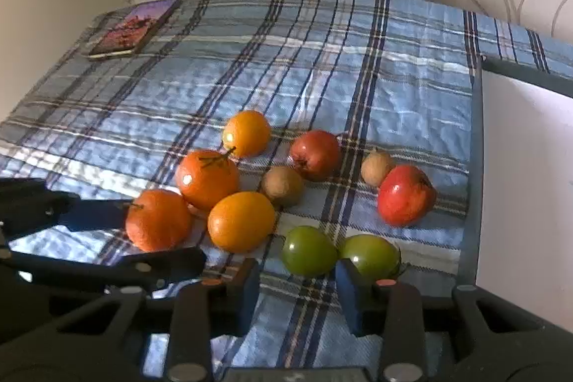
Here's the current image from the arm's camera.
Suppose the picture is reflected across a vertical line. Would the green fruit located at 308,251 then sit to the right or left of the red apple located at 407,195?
right
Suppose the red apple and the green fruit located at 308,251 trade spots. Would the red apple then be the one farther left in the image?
yes
